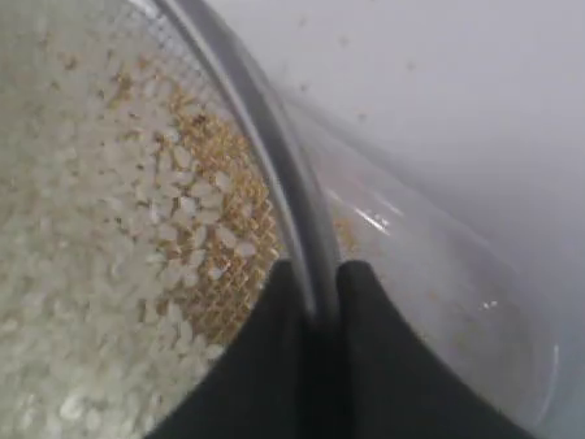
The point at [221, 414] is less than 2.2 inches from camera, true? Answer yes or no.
No.
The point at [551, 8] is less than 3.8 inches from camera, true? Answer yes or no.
No.
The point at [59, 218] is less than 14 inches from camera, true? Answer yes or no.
Yes.
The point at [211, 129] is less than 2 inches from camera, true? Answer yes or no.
No.
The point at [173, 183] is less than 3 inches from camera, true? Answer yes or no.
No.
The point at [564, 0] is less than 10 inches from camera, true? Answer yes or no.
Yes.
